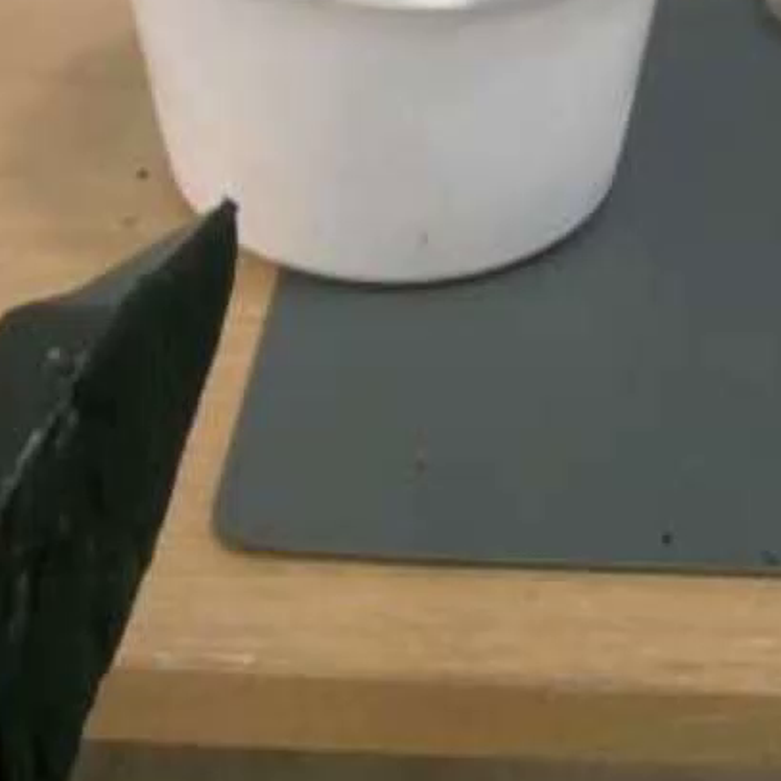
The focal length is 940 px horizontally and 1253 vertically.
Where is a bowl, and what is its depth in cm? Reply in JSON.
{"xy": [386, 10], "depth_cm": 27.8}
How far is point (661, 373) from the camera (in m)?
0.322
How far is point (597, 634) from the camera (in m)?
0.251
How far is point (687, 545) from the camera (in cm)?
27.0
